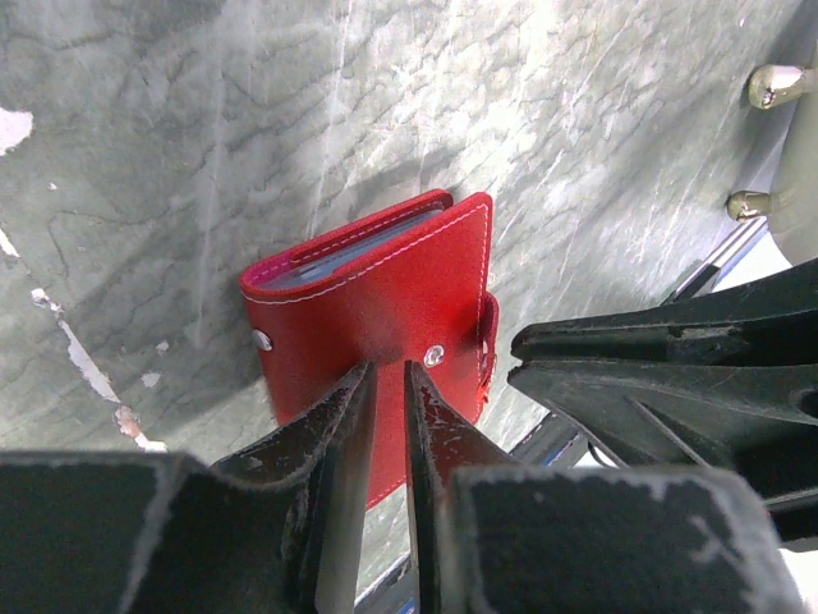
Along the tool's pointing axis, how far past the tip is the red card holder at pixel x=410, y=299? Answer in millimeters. The red card holder at pixel x=410, y=299: 13mm.
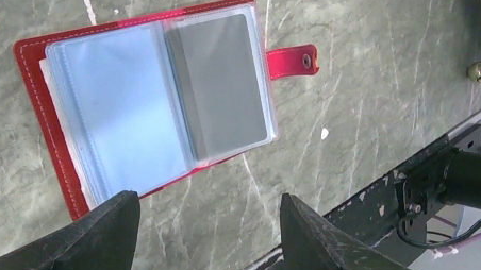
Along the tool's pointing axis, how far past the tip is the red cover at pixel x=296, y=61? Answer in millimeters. The red cover at pixel x=296, y=61: 159mm.
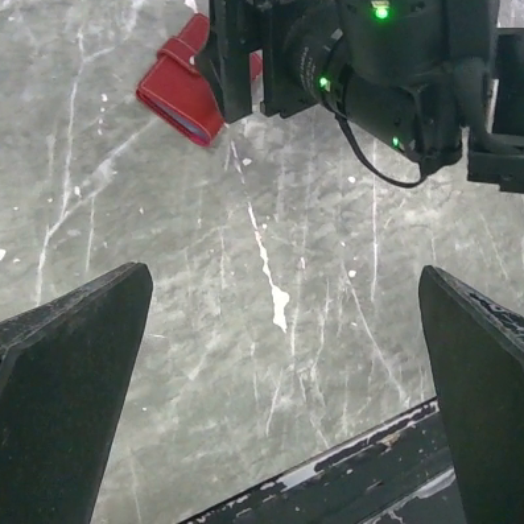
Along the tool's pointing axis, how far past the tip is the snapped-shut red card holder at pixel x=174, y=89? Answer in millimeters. The snapped-shut red card holder at pixel x=174, y=89: 265mm.
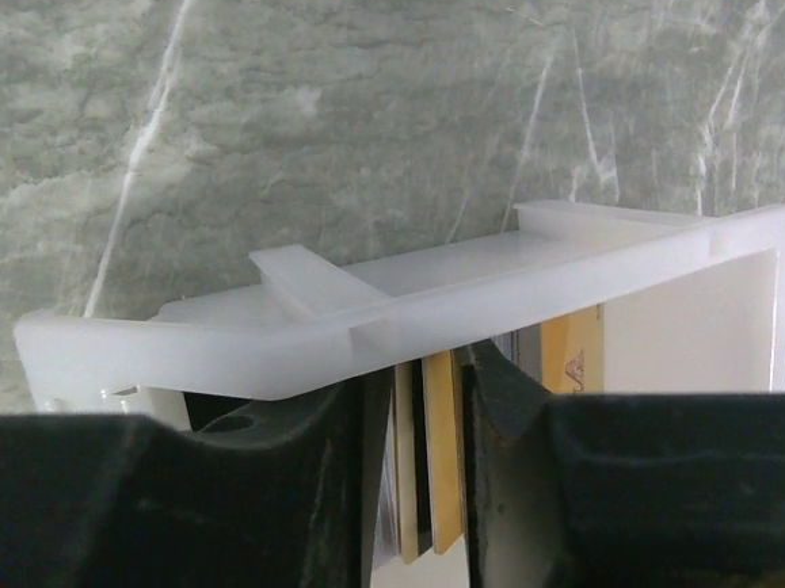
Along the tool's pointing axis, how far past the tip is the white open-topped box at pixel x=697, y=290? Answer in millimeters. The white open-topped box at pixel x=697, y=290: 16mm.
